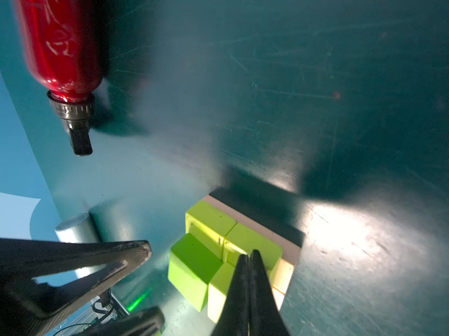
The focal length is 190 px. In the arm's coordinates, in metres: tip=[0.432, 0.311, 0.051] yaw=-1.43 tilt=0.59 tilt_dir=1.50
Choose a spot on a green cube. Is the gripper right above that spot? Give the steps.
Green cube: pixel (194, 265)
Going straight down, the gripper lands at: (260, 238)
Error right in the image ≈ -0.027 m
Error up in the image ≈ -0.011 m
Image right, in the arm's axes = (cos(yaw), sin(yaw)) = (cos(-1.43), sin(-1.43)) = (0.140, -0.990)
Image up, in the arm's axes = (-sin(yaw), cos(yaw)) = (0.990, 0.140)
Move = error right * image right + error up * image up = -0.027 * (0.140, -0.990) + (-0.011) * (0.990, 0.140) = (-0.015, 0.025) m
Target = tip + move = (0.432, 0.311) + (-0.015, 0.025) = (0.417, 0.336) m
Distance to move = sqrt((-0.015)^2 + 0.025^2) = 0.029 m
Lined up (within 0.02 m)? 0.029 >= 0.02, so no
